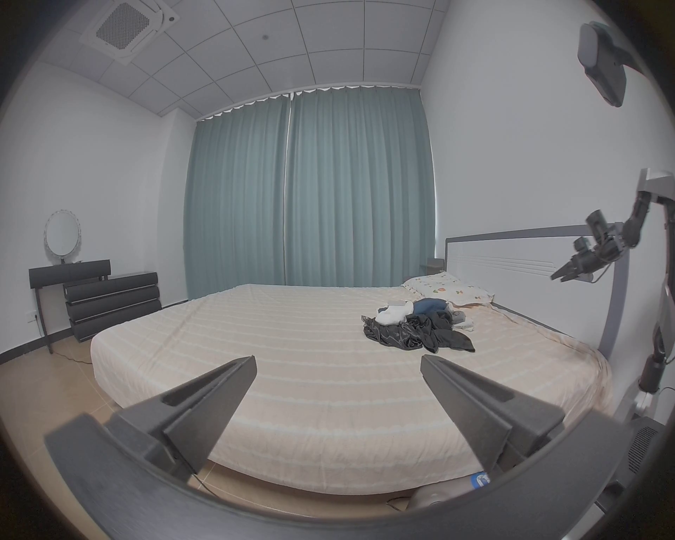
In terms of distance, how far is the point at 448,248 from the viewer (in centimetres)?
151.5

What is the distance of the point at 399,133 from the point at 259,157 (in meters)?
1.72

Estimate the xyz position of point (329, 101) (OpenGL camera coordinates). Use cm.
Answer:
(-9.2, 211.5, -178.7)

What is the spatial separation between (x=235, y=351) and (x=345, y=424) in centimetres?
44.3

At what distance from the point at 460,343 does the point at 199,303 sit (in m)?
1.41

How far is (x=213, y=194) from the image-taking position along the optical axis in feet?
6.73

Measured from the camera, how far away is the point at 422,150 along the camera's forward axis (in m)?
1.77

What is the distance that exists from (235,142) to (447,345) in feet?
9.82

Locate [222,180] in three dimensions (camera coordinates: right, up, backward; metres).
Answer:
(-1.507, 1.173, -2.020)

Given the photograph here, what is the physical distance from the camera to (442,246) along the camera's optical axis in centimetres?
168.8

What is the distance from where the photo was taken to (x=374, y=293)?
143.0 centimetres

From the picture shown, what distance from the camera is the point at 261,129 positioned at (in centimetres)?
190.2

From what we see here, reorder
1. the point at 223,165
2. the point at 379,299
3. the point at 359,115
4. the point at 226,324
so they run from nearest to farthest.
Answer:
the point at 226,324 → the point at 379,299 → the point at 359,115 → the point at 223,165

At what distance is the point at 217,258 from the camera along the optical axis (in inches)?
84.36

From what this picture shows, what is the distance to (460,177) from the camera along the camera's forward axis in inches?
49.64

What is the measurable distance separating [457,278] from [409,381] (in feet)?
3.89

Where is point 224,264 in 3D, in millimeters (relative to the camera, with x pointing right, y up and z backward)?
(-1465, 68, -2142)

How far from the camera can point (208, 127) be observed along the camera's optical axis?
6.408 feet

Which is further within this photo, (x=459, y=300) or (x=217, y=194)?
(x=217, y=194)

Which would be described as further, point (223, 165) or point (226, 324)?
point (223, 165)

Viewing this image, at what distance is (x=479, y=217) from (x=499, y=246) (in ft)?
1.03

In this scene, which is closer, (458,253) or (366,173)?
(458,253)

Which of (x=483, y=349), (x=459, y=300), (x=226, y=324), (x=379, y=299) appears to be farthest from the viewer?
(x=379, y=299)
